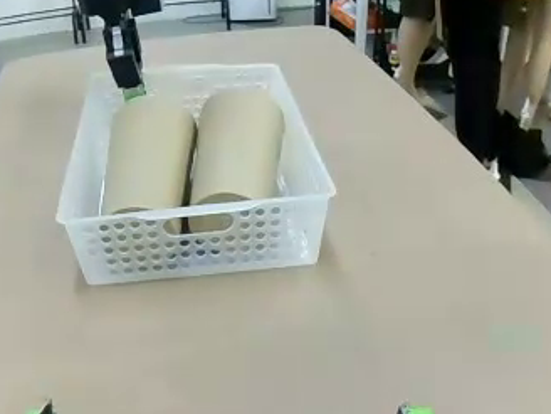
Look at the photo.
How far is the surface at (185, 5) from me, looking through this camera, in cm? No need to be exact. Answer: Approx. 401 cm.
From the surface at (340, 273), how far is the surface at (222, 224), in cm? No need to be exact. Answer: Approx. 11 cm.
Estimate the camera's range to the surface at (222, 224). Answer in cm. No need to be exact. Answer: Approx. 45 cm.
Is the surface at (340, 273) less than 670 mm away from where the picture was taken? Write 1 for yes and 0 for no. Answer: 1
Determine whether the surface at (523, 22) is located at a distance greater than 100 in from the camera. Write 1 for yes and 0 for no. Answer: 0
